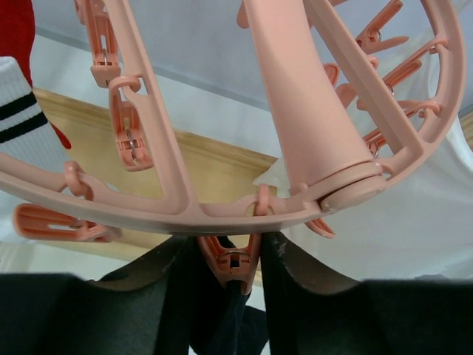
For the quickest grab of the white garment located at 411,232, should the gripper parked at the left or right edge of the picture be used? right
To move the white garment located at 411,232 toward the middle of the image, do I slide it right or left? left
